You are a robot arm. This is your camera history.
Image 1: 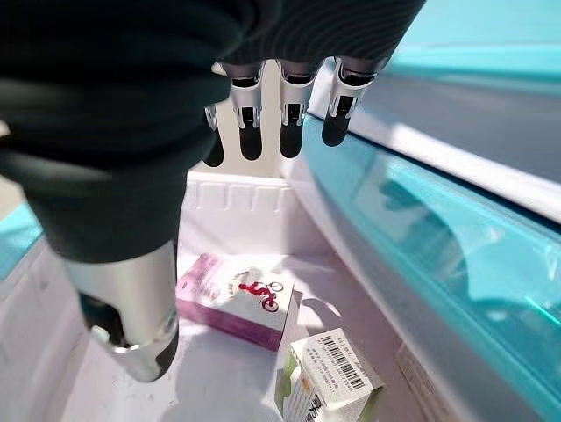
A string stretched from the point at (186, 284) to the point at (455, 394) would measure 211 millimeters.
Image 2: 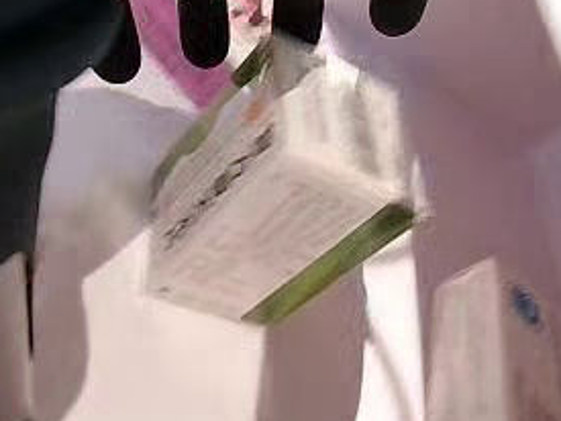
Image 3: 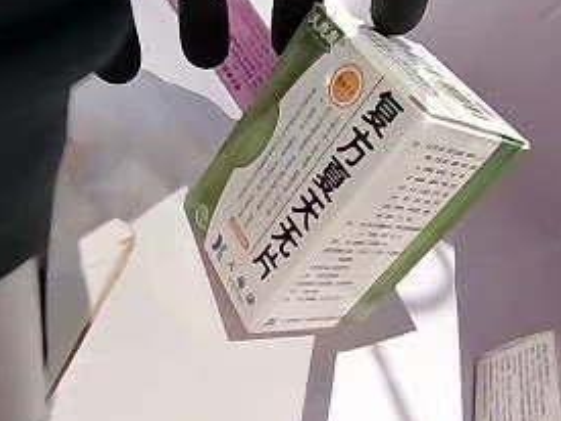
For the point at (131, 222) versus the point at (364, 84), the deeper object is the point at (131, 222).
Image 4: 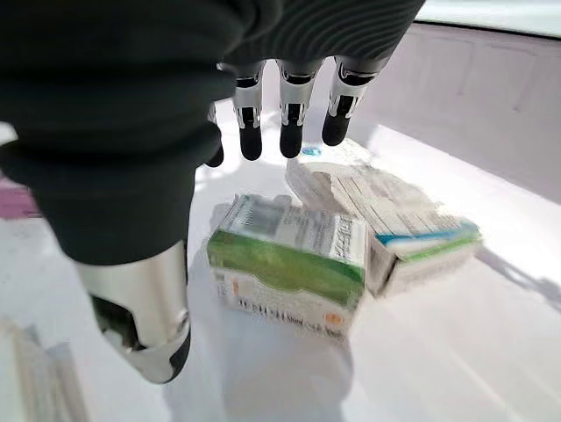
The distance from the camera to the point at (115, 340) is 67 millimeters.
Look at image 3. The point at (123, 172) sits 149 millimeters from the camera.
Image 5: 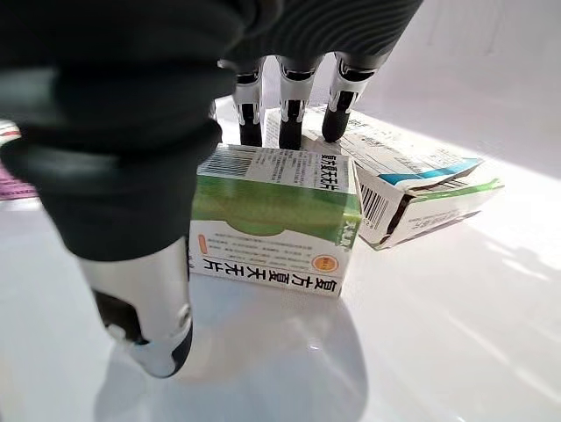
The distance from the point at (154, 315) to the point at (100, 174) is 38 millimeters.
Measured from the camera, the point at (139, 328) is 66 millimeters away.
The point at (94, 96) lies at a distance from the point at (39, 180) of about 17 millimeters.
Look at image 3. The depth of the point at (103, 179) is 144 millimeters.
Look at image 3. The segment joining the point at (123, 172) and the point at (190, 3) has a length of 43 millimeters.
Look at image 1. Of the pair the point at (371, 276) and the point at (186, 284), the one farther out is the point at (186, 284).
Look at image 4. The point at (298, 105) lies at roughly 129 millimeters from the camera.
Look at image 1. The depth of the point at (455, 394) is 97 millimeters.
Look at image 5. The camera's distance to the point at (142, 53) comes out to 42 millimeters.
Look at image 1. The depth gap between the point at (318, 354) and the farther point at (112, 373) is 33 millimeters.
